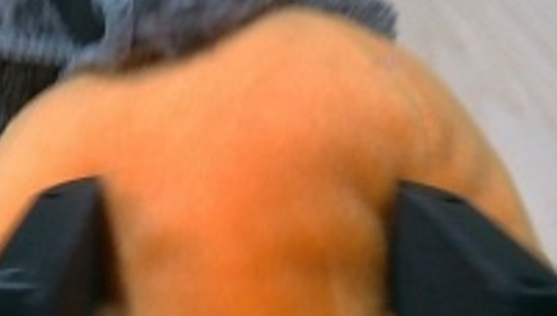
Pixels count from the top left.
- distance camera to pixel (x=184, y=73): 0.114 meters
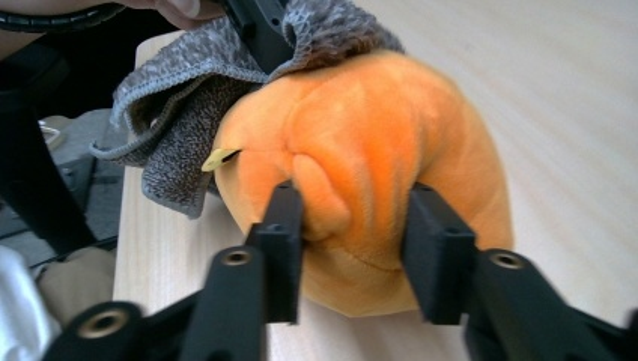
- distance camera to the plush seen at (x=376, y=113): 0.109 meters
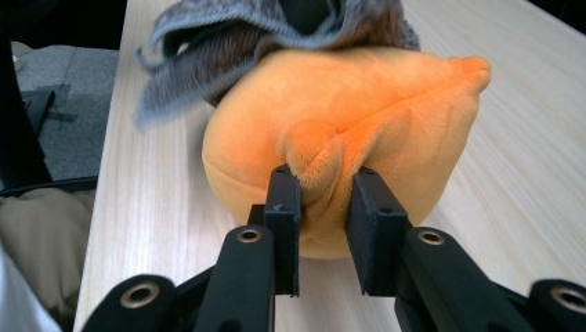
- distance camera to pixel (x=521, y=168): 0.247 meters
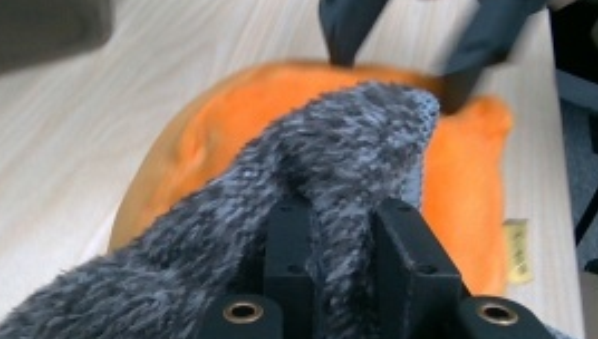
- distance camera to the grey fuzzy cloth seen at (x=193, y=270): 0.091 meters
